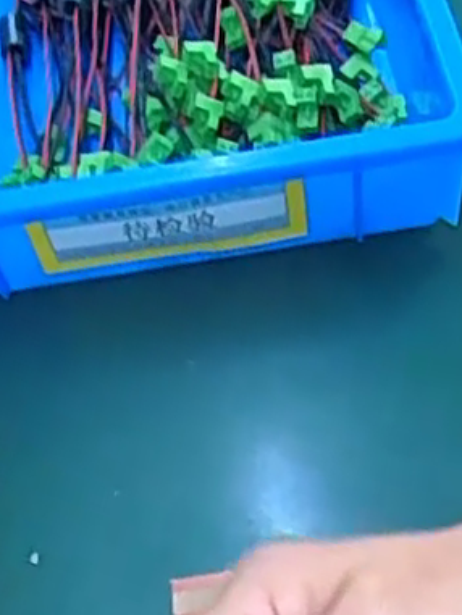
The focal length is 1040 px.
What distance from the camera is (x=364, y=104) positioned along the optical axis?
53.1cm

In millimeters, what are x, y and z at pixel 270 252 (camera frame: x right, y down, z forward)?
(20, -27, 513)

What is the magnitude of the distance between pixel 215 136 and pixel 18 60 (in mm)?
162

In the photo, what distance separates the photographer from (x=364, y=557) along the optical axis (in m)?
0.282

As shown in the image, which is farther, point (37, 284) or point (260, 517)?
point (37, 284)

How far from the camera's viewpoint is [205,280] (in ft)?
1.682

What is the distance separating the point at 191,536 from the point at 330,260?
0.514 feet

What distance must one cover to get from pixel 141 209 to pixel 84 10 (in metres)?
0.186

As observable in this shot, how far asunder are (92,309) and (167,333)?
0.041 metres

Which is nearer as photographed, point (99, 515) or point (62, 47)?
point (99, 515)

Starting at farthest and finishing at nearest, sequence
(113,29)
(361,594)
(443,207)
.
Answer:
1. (113,29)
2. (443,207)
3. (361,594)

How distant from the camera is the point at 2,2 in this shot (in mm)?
669

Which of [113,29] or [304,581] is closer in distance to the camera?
[304,581]

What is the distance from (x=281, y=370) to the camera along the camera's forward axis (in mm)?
479

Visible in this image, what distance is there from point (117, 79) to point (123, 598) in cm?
29.7

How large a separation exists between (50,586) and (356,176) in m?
0.219

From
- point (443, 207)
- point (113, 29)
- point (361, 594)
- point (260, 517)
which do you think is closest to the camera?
point (361, 594)

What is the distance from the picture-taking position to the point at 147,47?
1.975 feet

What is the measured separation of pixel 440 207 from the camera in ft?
1.612

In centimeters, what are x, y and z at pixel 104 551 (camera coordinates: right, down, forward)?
(-5.4, 10.3, 43.6)

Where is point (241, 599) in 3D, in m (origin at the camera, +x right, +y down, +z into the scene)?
(0.003, 0.080, 0.280)

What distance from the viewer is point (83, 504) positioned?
44.5 cm

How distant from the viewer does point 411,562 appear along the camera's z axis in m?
0.282
